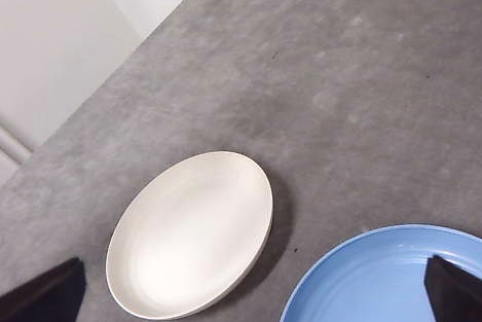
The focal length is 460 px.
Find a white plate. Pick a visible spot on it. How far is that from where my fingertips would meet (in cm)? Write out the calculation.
Where the fingertips would meet: pixel (258, 271), depth ≈ 12.3 cm
White plate: pixel (190, 236), depth ≈ 50.0 cm
Ahead = object depth − fingertip depth = 50.0 − 12.3 = 37.7 cm
Right of the fingertips ≈ -7.0 cm
Down from the fingertips ≈ 5.2 cm
Distance = √(ahead² + right² + down²) = √(37.7² + (-7.0)² + 5.2²) = 38.7 cm
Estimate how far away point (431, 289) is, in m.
0.119
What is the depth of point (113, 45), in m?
1.360
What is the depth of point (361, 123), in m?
0.502
